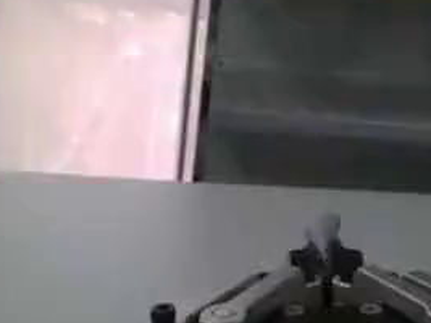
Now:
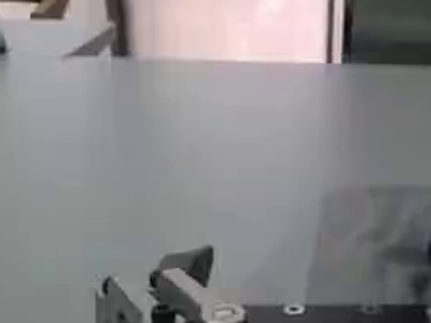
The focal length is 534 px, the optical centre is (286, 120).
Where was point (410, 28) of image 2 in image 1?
[268, 116]
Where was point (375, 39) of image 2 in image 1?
[234, 129]
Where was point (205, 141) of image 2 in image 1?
[7, 309]
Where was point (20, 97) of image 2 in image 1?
out of view
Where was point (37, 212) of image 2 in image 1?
out of view
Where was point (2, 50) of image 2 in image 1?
out of view
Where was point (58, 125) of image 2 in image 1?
out of view
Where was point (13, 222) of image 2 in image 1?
out of view
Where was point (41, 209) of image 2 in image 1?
out of view
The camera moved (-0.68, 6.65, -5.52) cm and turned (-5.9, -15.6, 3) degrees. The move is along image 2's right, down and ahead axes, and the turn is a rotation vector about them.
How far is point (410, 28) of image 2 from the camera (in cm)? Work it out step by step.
In image 1: (268, 116)
Lens distortion: small
Without the rotation = (268, 116) rotated by (5.9, 15.6, -3) degrees = (415, 57)
Parallax in y = 57 - 28 = 29 px
Pixels from centre = 57 - 120 = -63 px
Depth = (focal length * move down - pixels from centre * move ahead) / parallax = (534 * 6.65 - (-63) * (-5.52)) / 29 = (3551.1 - 347.76) / 29 = 3203.34 / 29 = 110.5 cm
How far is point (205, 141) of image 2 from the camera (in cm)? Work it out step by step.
In image 1: (7, 309)
Lens distortion: small
Without the rotation = (7, 309) rotated by (5.9, 15.6, -3) degrees = (185, 244)
Parallax in y = 244 - 141 = 103 px
Pixels from centre = 244 - 120 = 124 px
Depth = (focal length * move down - pixels from centre * move ahead) / parallax = (534 * 6.65 - 124 * (-5.52)) / 103 = (3551.1 - (-684.48)) / 103 = 4235.58 / 103 = 41.1 cm
